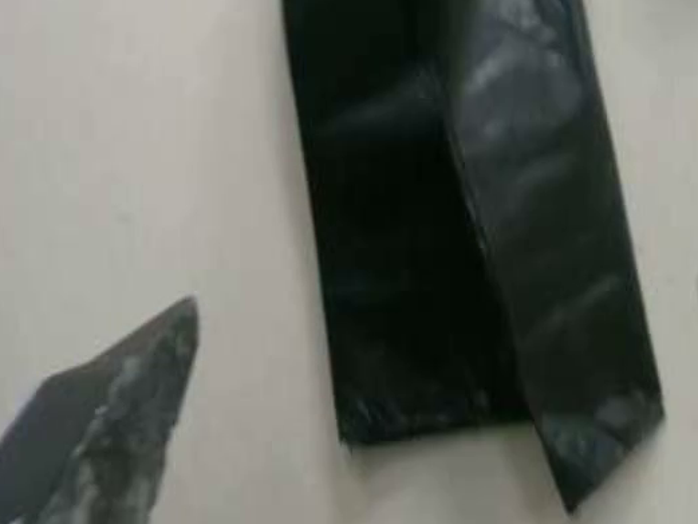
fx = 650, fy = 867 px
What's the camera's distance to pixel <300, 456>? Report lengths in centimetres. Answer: 53.2 cm
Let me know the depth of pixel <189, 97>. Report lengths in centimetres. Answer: 51.9 cm
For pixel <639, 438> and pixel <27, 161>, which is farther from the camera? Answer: Pixel <27, 161>
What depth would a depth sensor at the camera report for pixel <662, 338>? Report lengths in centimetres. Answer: 41.0 cm
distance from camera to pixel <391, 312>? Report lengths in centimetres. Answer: 45.5 cm
